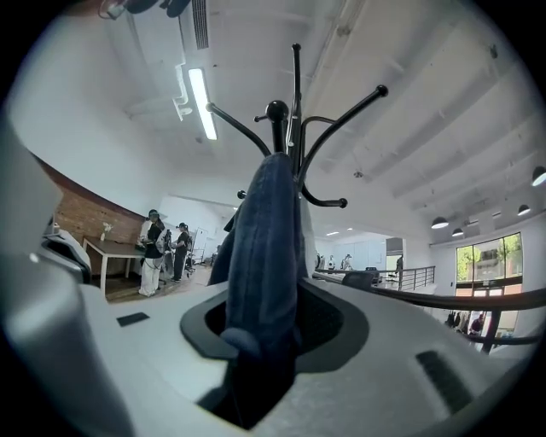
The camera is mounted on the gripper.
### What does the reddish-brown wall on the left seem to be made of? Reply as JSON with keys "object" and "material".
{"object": "wall", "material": "brick"}

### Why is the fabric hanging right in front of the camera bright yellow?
It isn't yellow, the fabric in front of the camera is dark blue.

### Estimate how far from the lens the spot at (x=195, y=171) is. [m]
3.13 metres.

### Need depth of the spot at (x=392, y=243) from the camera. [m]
3.61 metres.

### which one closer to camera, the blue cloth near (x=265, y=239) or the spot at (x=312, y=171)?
The blue cloth near (x=265, y=239).

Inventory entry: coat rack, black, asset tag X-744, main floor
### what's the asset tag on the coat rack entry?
X-744

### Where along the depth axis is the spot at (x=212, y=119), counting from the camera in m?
1.62 metres.

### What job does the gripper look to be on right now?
Handling a garment at a coat rack

